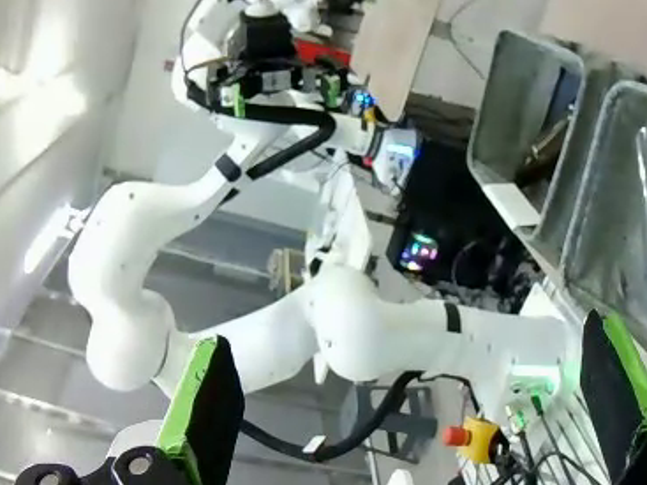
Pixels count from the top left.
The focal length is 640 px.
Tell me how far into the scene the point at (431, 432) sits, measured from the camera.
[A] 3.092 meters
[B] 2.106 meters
A

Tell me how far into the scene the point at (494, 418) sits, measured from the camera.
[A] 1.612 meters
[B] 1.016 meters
B

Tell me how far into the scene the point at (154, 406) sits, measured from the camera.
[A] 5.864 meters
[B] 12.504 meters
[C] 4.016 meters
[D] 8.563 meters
C

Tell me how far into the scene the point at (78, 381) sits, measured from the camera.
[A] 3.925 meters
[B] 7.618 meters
A

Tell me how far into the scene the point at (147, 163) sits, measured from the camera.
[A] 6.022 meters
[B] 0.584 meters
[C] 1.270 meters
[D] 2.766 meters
A

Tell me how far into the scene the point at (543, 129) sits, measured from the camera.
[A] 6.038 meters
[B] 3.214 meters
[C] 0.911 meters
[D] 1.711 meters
C

